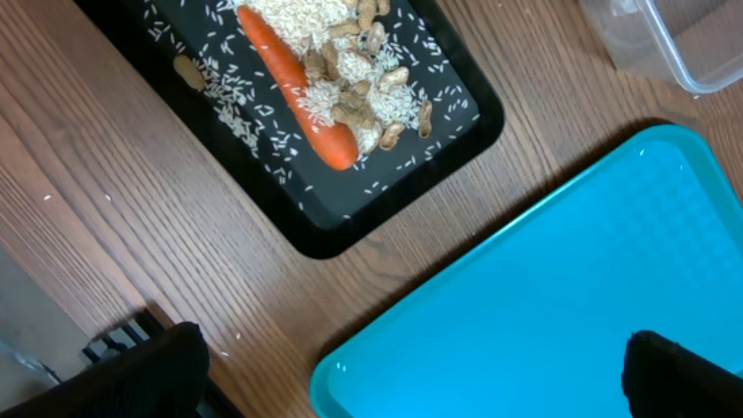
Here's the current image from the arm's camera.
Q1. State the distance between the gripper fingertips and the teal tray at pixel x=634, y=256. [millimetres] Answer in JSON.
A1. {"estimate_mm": 364}

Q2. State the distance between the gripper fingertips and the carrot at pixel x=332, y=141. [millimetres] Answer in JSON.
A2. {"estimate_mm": 247}

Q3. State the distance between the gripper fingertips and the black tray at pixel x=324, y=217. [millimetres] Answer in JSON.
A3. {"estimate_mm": 281}

